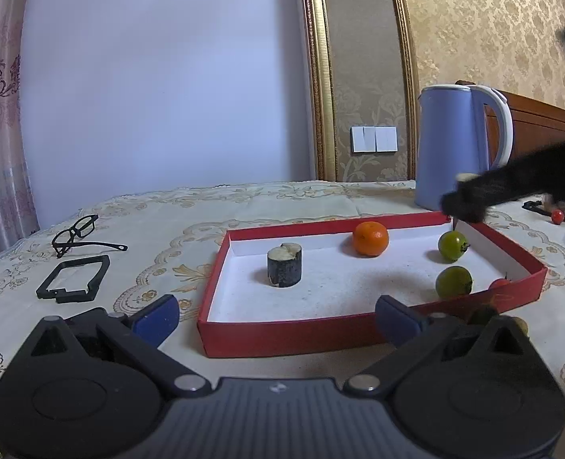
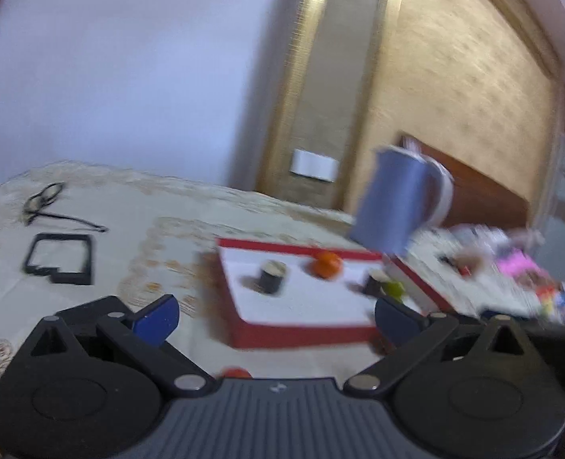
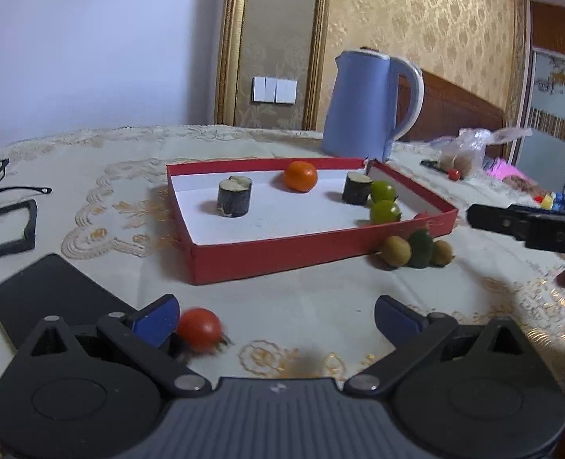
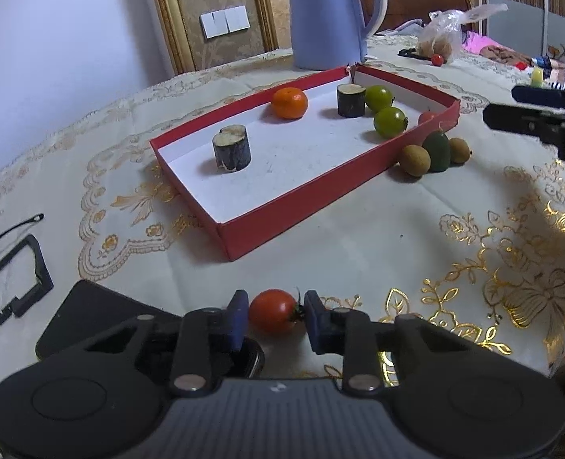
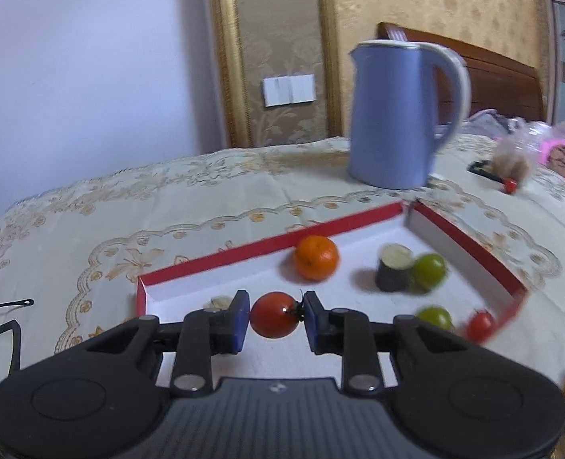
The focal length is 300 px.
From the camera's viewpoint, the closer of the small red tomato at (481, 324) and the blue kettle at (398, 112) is the small red tomato.
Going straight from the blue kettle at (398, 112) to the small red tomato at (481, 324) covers 32 centimeters.
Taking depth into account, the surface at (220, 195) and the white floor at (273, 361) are 31 centimeters apart.
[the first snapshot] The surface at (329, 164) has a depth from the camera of 99 centimeters.
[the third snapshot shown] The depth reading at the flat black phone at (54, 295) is 16 centimeters.
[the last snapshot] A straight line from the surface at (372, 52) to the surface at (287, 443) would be 46 centimeters long.
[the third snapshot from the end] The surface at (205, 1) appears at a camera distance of 80 centimeters.
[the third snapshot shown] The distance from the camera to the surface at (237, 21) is 80 centimeters.
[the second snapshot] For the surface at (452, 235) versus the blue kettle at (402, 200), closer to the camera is the blue kettle at (402, 200).
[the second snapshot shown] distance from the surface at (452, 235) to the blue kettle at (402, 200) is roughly 101 centimeters
